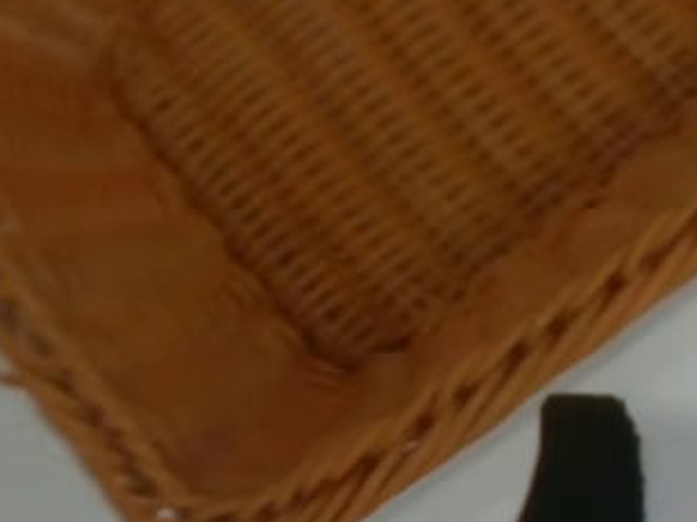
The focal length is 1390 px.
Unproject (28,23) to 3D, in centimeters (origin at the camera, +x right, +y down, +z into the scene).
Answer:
(-9.3, -6.9, 41.2)

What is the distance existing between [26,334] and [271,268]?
8.4 centimetres

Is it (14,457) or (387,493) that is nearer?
(387,493)

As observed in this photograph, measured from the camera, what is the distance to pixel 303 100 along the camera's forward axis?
0.42 meters

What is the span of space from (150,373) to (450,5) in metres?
0.14

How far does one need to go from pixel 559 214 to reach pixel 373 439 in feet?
0.32

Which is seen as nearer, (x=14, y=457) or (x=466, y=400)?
(x=466, y=400)

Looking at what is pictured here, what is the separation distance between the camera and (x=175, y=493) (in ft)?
1.12

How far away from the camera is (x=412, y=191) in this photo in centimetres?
40.4

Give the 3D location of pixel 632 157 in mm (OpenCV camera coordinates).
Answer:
(80, -29, 384)

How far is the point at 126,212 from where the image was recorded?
0.41 meters

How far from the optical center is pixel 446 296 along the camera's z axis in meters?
0.40

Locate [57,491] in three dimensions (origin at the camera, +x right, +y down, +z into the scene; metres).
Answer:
(-0.086, 0.068, 0.428)

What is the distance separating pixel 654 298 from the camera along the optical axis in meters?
0.32

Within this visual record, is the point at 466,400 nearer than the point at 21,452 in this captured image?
Yes

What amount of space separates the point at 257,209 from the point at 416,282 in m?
0.05

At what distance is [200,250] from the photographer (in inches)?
16.34

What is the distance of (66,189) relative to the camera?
393 millimetres

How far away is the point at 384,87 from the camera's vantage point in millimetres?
411

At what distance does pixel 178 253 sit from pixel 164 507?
0.09 m

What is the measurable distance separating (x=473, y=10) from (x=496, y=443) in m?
0.13
